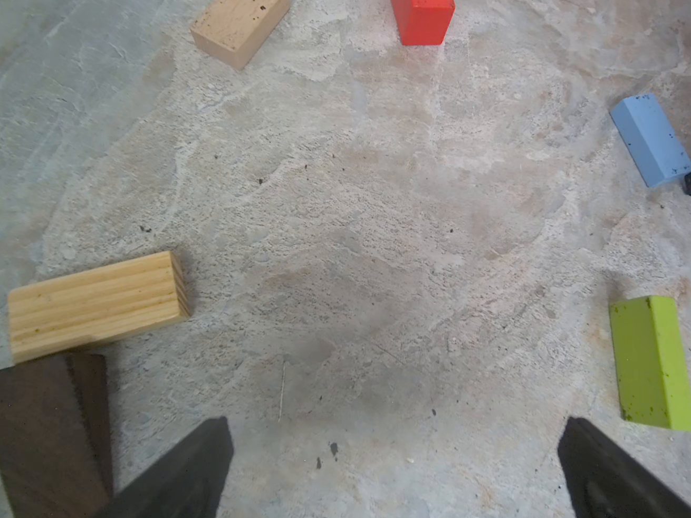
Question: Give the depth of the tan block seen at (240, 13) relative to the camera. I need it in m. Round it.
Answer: 0.21 meters

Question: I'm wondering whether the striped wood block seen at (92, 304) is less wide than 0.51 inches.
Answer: nope

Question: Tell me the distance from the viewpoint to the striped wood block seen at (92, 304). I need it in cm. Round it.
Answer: 15 centimeters

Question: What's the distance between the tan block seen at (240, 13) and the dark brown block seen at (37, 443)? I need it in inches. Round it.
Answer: 8 inches

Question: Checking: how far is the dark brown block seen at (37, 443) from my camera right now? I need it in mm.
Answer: 131 millimeters

